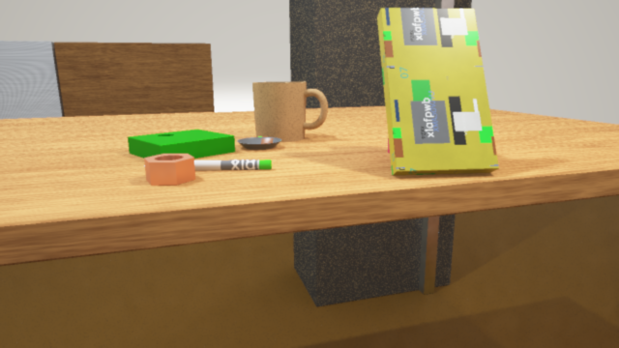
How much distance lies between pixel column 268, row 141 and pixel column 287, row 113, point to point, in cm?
4.7 centimetres
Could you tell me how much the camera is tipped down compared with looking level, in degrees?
14°
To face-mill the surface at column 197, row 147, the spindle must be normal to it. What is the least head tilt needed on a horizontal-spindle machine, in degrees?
0°
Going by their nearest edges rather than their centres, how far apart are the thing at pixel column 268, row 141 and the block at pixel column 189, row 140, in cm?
1.2 centimetres
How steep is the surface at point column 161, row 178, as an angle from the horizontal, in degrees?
90°
